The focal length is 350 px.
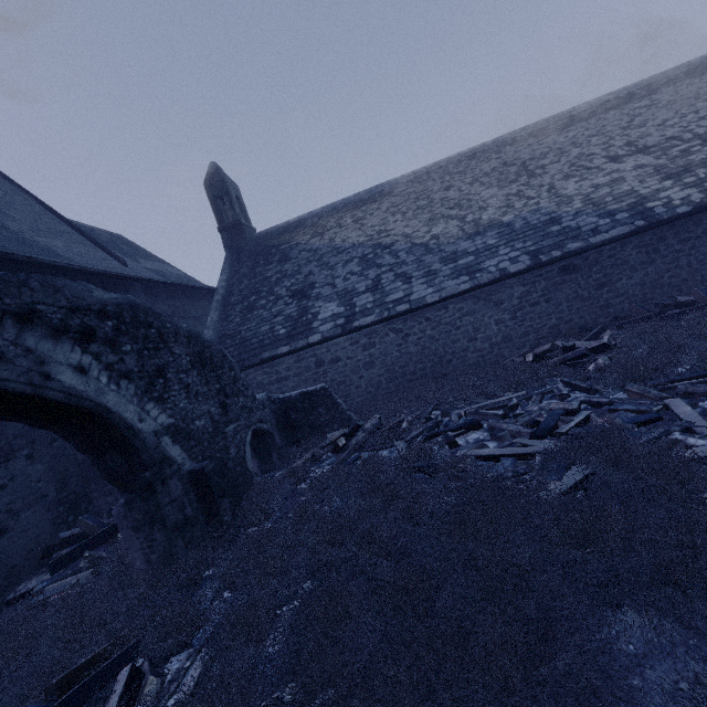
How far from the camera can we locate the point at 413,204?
15.2 metres

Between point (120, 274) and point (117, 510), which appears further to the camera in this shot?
point (120, 274)

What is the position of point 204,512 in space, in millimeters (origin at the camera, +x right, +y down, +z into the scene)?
(-2427, 2589, 5773)

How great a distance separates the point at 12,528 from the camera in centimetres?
709

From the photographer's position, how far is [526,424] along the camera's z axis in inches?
253

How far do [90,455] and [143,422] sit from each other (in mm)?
825

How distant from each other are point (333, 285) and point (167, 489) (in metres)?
9.45

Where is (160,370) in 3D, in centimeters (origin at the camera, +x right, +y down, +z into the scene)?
(-326, 29, 598)

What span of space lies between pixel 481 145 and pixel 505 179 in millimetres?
3700

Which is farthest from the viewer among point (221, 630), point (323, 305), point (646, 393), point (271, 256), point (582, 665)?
point (271, 256)

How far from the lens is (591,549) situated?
320 cm

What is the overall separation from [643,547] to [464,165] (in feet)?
55.8

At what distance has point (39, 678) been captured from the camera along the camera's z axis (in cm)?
376

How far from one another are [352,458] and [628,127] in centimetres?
1689

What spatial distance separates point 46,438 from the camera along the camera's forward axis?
8.30 metres

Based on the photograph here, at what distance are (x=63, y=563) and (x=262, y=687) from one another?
665 cm

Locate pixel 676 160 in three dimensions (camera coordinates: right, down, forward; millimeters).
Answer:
(10669, -6365, 11672)

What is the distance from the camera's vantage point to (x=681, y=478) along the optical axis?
3.42 meters

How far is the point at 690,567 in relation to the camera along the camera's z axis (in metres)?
2.62

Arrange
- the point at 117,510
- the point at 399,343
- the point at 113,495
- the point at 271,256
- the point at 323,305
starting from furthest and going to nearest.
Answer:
1. the point at 271,256
2. the point at 323,305
3. the point at 399,343
4. the point at 113,495
5. the point at 117,510

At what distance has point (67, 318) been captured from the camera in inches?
185

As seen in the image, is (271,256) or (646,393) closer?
(646,393)

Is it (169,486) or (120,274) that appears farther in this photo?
(120,274)
